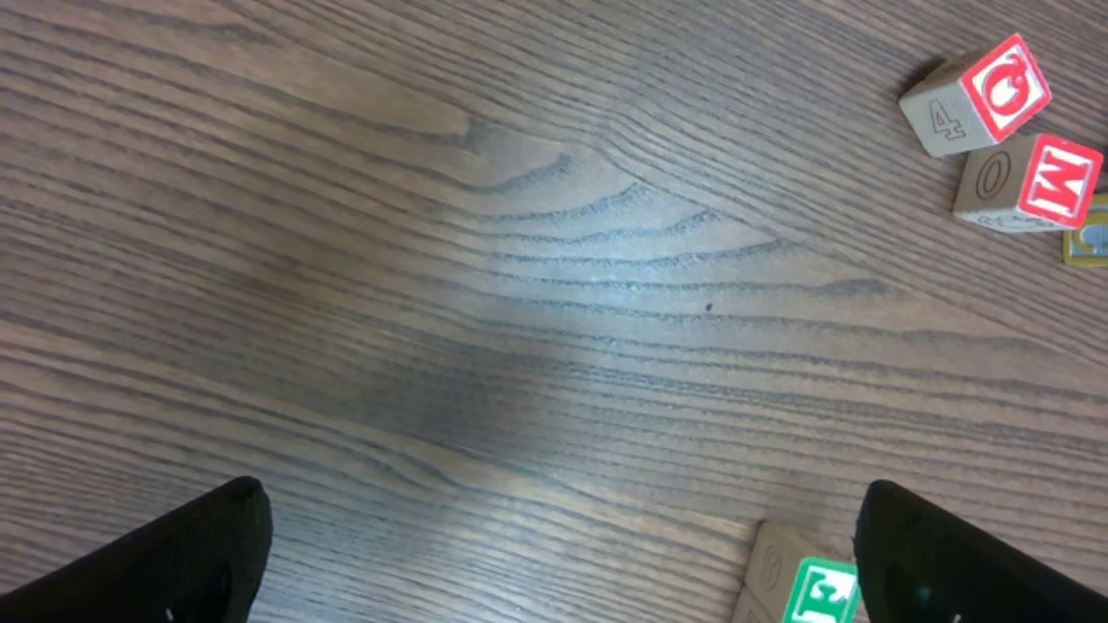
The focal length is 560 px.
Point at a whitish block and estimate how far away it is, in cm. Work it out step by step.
Pixel: (982, 94)
Edge pixels: (955, 60), (999, 142)
Size in the image = √((999 - 955)² + (142 - 60)²) = 93 px
Actual size ≈ 3.6 cm
Distance = focal length × actual size / size in the image = 560 × 3.6 / 93 = 21.7 cm
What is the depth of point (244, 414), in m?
0.204
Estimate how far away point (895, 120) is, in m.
0.234
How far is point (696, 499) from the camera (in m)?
0.236
